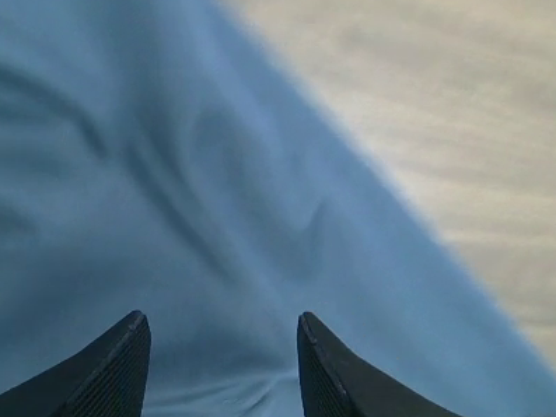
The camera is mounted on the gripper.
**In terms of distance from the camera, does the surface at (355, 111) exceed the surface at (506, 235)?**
no

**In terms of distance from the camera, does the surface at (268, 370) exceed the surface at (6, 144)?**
yes

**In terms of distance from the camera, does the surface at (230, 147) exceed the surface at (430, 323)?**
no

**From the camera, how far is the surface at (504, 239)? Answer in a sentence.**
The picture puts the surface at (504, 239) at a depth of 31.1 cm.

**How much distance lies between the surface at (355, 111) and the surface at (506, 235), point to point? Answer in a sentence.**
As the crow flies, the surface at (355, 111) to the surface at (506, 235) is 12.1 cm.

